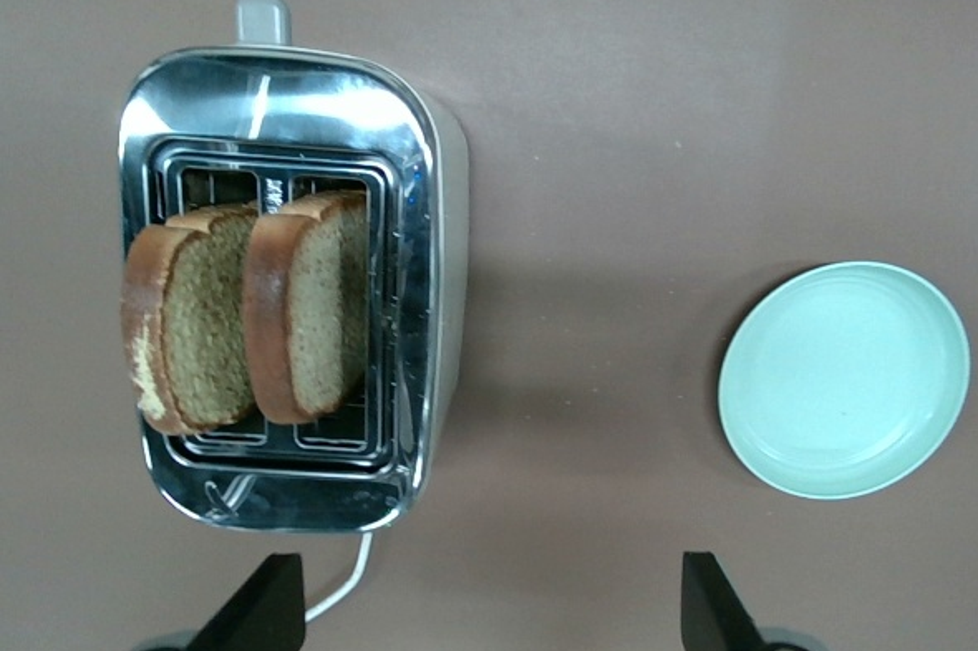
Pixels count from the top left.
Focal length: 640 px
Compared with the left side of the image, does the right side show less or more of the toaster?
=> Less.
In an upside-down mirrored copy of this picture, flipped only top to bottom, which half holds the blue plate seen at (x=846, y=370): right or left?
=> Right.
